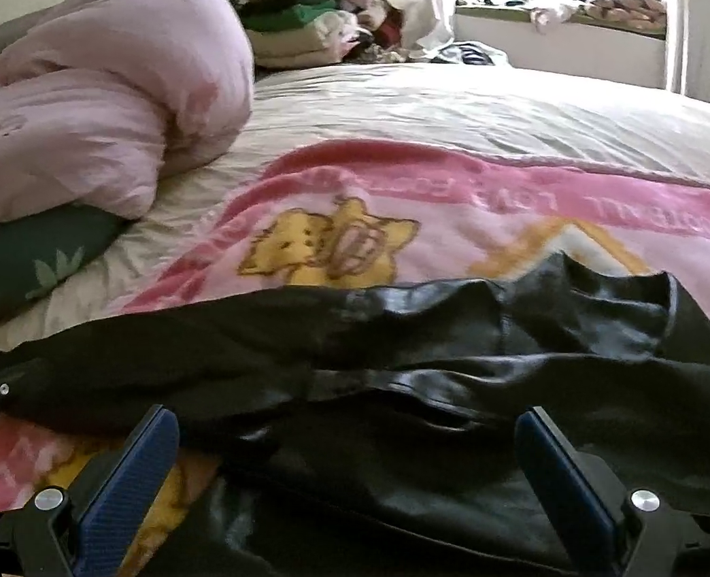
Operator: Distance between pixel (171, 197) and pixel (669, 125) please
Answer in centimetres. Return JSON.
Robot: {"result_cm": 117.3}
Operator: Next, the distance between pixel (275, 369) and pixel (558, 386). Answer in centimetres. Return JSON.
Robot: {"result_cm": 20.2}
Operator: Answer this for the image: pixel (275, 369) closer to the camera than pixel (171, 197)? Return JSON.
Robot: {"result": true}
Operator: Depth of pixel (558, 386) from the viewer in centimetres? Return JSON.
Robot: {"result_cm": 24.0}
